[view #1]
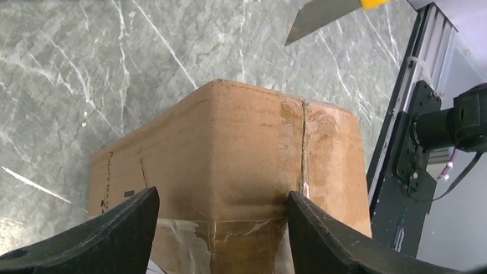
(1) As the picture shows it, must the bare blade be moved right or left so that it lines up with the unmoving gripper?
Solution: left
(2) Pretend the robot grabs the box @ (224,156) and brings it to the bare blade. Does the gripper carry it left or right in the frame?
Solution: right
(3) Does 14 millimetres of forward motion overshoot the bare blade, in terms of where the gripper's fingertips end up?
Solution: no
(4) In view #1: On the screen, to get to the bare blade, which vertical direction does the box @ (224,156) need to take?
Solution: up
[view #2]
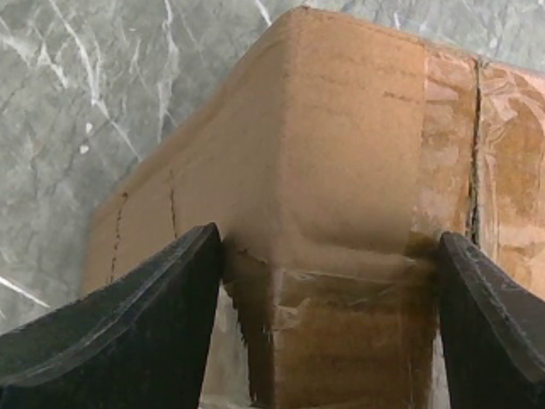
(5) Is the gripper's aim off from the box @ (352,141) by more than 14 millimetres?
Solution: yes
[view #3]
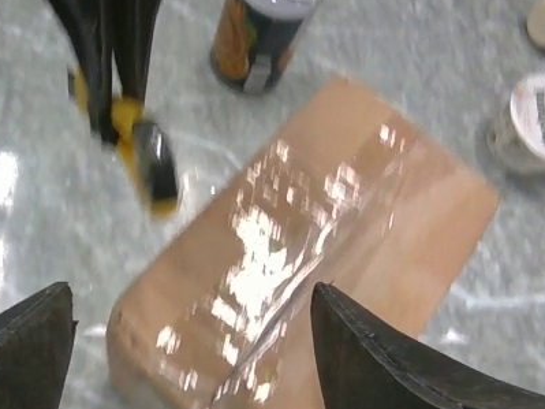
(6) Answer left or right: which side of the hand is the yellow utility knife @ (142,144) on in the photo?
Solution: left
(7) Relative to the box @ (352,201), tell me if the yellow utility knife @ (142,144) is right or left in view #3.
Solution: left
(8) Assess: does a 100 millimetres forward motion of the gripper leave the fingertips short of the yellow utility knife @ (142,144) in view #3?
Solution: no
